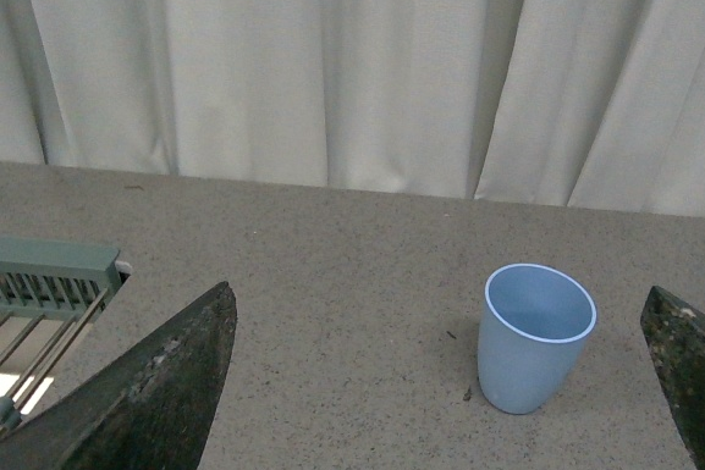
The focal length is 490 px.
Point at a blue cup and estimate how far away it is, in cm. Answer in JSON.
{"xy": [539, 319], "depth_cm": 40.0}
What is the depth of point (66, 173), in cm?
65.8
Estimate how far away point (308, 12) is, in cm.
53.7
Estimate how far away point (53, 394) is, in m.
0.382
